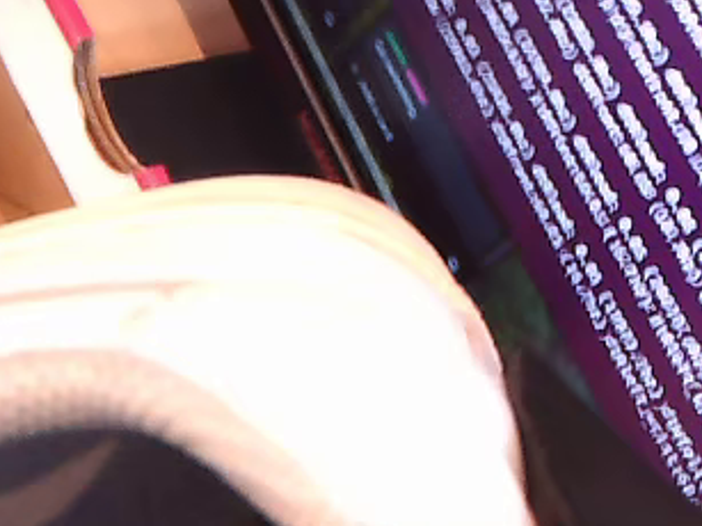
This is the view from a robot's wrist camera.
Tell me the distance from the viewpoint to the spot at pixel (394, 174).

29.7 centimeters

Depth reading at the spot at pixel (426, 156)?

28.7 centimeters

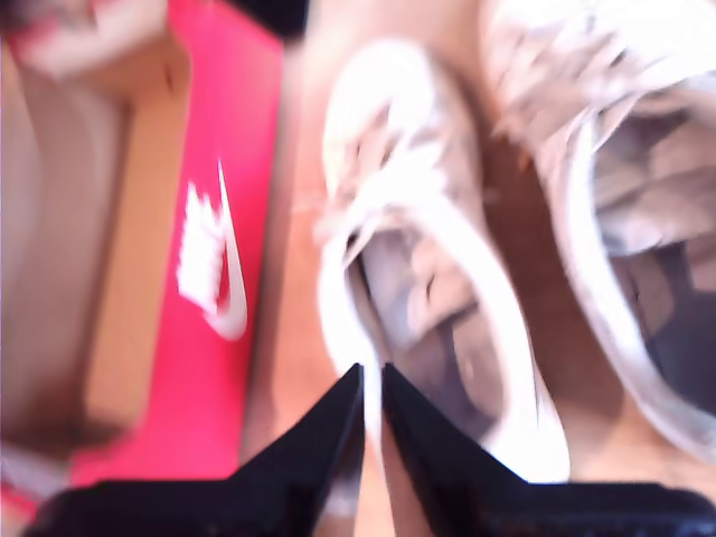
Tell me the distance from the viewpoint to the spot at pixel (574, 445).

24.5 centimeters

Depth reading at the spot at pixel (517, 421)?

19.7 centimeters

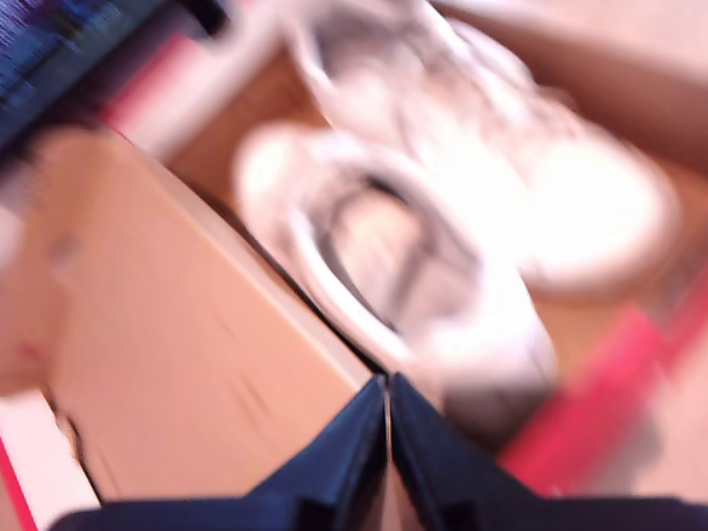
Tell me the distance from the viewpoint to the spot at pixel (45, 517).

32.8 centimeters

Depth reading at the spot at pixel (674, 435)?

25.1 centimeters

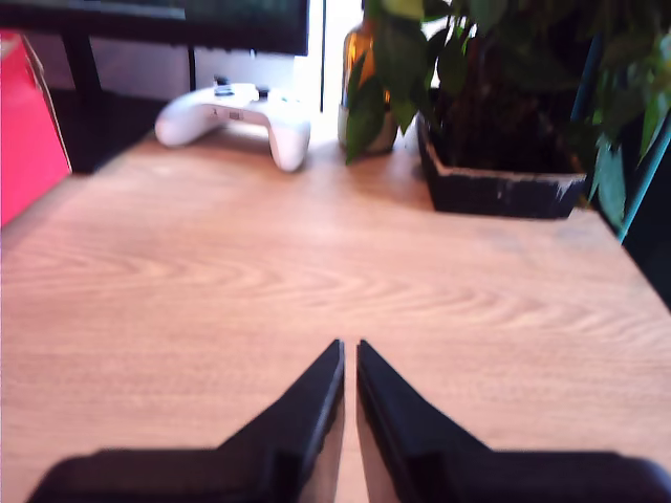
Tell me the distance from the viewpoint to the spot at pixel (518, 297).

32.6 centimeters

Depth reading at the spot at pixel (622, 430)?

24.5 centimeters

